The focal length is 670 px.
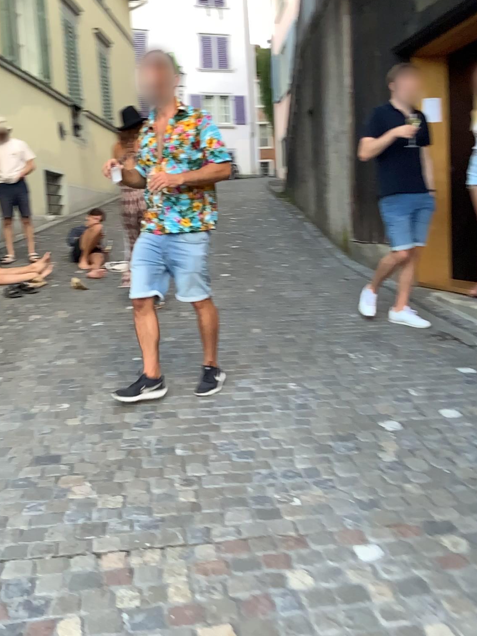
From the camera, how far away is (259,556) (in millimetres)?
2243

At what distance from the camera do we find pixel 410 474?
277 cm

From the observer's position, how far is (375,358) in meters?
4.24

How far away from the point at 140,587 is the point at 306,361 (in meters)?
2.31

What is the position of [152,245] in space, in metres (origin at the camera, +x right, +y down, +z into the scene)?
(-0.45, -0.38, 3.51)

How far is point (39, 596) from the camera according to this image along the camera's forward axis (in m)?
2.05

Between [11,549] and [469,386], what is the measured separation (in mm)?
2570

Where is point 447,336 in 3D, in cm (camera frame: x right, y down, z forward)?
(146, 13, 469)

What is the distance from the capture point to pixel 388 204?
4.85m

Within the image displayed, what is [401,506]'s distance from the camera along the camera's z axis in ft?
8.30

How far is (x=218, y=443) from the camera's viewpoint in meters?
3.10

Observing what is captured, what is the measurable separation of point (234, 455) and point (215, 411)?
20.4 inches

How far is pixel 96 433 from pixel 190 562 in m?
1.14

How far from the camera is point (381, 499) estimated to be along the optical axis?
258cm

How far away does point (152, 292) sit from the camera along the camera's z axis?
351 centimetres

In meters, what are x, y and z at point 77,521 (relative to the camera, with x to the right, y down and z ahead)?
(-0.59, 0.74, 2.44)

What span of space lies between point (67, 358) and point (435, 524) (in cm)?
264
